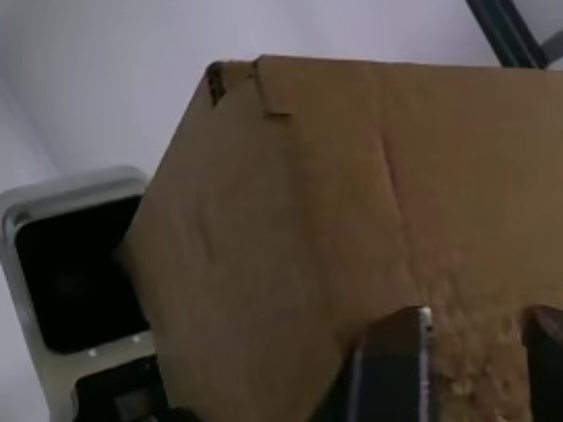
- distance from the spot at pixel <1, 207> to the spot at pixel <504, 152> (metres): 0.154
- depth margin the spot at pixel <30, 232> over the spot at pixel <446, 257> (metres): 0.121
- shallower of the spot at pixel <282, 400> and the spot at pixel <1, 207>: spot at pixel <282, 400>
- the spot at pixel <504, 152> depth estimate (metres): 0.118
